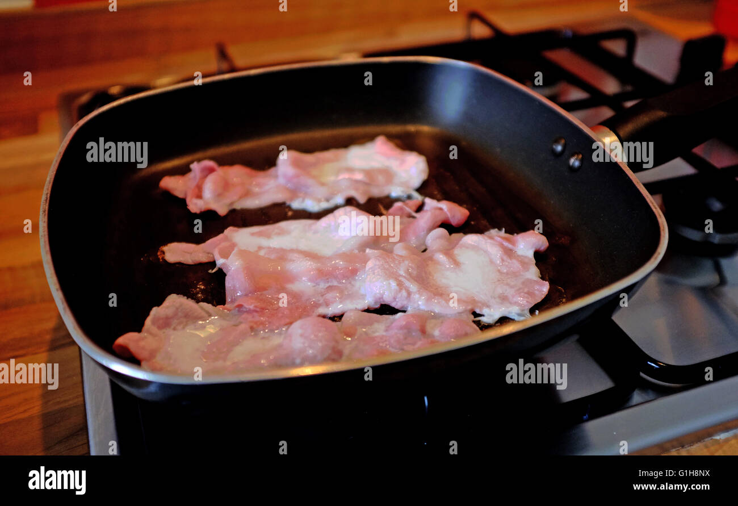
> Verify: the raw bacon seen at 275,348 has smaller depth from the camera than point 323,118. True or false?
true
> I'm wondering how far the raw bacon seen at 275,348 is from point 257,398. In inches, please.
2.5 inches
> Is point 257,398 at less than 8 inches from the camera? True or false?
false
> How far does the camera sit from point 513,157 in inches?
19.1 inches
> Estimate how far from the lens point 1,264 is. In inches, please.
17.5 inches
